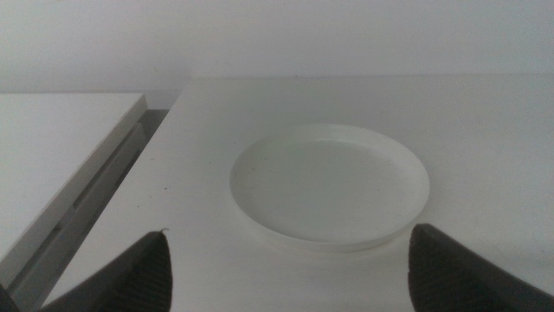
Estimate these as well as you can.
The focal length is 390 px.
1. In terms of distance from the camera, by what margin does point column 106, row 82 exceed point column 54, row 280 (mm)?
~311 millimeters.
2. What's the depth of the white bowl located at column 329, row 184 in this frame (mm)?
~385 millimeters.
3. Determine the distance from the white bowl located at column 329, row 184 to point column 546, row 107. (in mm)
~322 millimeters.
